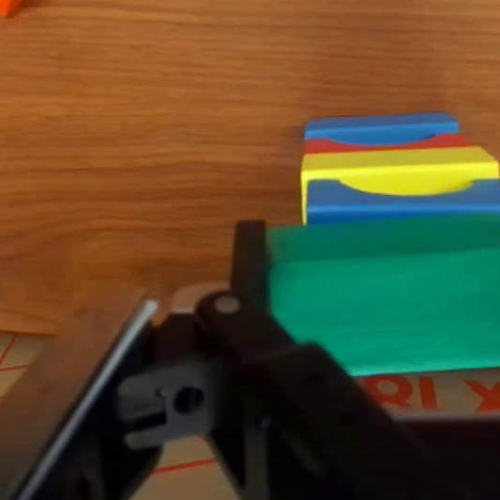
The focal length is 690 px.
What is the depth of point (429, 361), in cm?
16.1
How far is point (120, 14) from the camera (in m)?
0.30
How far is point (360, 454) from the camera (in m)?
0.08
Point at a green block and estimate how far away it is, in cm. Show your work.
Location: (404, 291)
Endpoints: (399, 219), (406, 372)
Size in pixels = √((406 − 399)² + (372 − 219)²) = 153 px
Physical size ≈ 3.8 cm
Distance from the camera = focal length × physical size / size in pixels = 690 × 3.8 / 153 = 17.1 cm
